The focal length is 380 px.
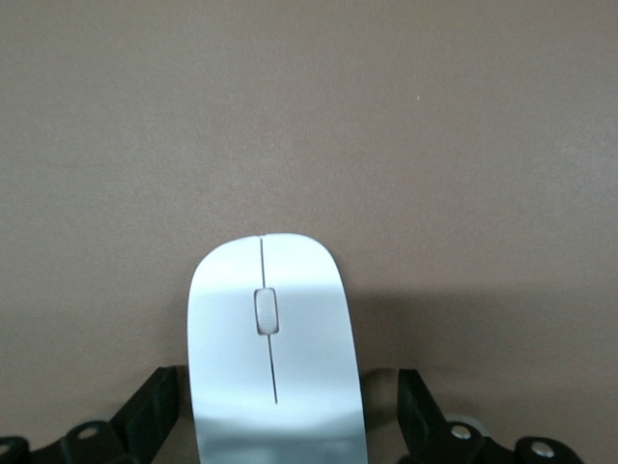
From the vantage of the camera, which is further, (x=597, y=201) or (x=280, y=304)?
(x=597, y=201)

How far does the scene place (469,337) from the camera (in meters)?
0.15

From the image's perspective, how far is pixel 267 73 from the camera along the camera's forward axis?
15.4cm

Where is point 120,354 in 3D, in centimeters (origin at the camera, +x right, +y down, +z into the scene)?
(-7.6, 4.7, 14.8)

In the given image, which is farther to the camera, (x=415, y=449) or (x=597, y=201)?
(x=597, y=201)

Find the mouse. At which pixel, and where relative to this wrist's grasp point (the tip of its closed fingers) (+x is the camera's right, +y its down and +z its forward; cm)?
(272, 348), offset (-0.3, -2.4, -3.5)

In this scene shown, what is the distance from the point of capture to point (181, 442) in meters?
0.15

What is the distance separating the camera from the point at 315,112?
154mm

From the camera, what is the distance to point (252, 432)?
0.13 m

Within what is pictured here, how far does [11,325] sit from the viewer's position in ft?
0.48

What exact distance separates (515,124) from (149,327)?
0.17 metres

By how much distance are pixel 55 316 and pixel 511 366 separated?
0.607 feet

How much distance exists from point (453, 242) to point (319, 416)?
3.35 inches

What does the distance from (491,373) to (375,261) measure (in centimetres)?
6.6

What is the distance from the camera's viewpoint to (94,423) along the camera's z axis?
0.11 meters

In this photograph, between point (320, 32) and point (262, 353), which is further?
point (320, 32)

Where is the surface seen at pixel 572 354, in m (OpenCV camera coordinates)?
(0.107, 0.049, 0.153)

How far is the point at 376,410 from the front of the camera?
0.490 feet
